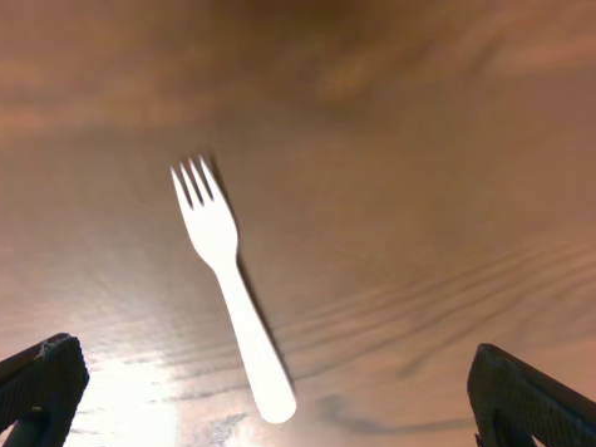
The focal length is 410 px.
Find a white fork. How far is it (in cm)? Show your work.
Position in the image: (206, 212)
Edges: (193, 181), (287, 418)
Span in the image = sqrt((287 - 193)^2 + (418 - 181)^2) = 255 px
Physical span ≈ 15.6 cm
Depth = focal length * physical span / span in the image = 410 * 15.6 / 255 = 25.1 cm
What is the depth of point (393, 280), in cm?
24.9
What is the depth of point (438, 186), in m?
0.24
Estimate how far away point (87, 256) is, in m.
0.23
